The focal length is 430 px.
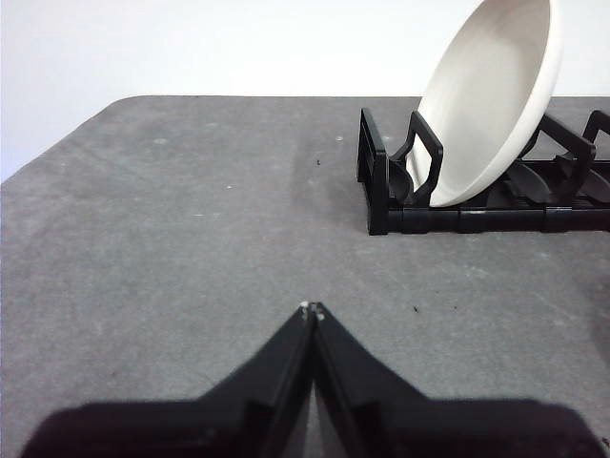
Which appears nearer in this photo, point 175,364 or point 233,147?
point 175,364

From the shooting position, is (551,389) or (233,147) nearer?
(551,389)

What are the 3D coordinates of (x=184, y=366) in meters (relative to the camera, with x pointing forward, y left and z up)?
(0.267, 0.078, -0.084)

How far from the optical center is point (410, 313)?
0.999 feet

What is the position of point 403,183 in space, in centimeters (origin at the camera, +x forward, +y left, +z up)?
(42.0, -8.9, 4.4)

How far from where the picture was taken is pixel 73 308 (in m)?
0.309

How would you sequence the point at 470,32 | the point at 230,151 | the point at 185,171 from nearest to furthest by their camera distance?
the point at 470,32 < the point at 185,171 < the point at 230,151

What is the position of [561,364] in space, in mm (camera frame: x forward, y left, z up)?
(266, -153, -82)

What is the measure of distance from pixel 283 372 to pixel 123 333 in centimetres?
23.7

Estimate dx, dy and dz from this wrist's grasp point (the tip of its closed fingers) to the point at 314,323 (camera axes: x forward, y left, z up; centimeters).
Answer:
(-1.9, -0.1, 0.2)

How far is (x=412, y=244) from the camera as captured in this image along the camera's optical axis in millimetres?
375

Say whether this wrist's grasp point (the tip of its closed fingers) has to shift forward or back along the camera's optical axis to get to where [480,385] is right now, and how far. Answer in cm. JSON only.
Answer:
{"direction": "forward", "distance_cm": 12.2}

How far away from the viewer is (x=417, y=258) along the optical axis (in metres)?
0.359

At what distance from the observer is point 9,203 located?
43.3 cm

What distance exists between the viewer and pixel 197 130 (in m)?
0.606

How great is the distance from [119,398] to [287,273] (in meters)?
0.144

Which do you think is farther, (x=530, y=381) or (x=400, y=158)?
(x=400, y=158)

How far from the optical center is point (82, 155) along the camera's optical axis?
53.1 cm

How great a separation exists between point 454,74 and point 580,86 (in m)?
0.434

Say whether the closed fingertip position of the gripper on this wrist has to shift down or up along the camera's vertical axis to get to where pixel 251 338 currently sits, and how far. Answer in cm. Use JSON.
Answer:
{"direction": "down", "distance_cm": 4.5}

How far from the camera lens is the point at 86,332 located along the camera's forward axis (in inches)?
11.43

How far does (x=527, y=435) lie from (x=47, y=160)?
1.925 ft

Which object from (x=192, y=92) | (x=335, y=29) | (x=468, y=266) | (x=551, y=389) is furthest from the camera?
(x=192, y=92)

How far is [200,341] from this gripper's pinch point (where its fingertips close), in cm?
17.4

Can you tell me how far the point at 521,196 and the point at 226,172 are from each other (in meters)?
0.309

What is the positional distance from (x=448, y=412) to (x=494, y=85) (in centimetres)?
39.6

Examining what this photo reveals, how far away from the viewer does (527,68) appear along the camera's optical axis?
1.130ft
